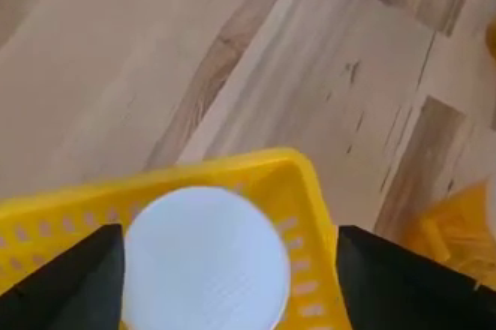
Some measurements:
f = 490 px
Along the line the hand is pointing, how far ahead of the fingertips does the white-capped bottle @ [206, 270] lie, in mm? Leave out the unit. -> 12
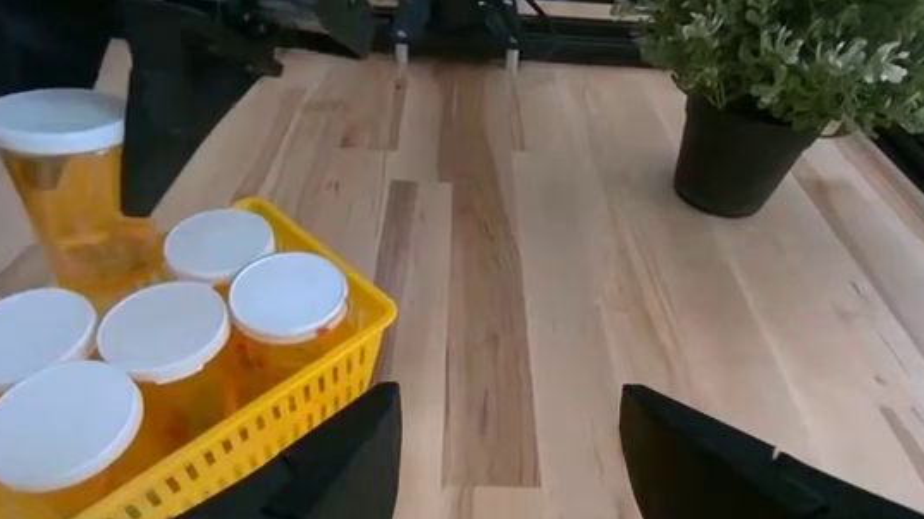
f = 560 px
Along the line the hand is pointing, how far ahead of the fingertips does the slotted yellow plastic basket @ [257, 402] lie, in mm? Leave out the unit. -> 79
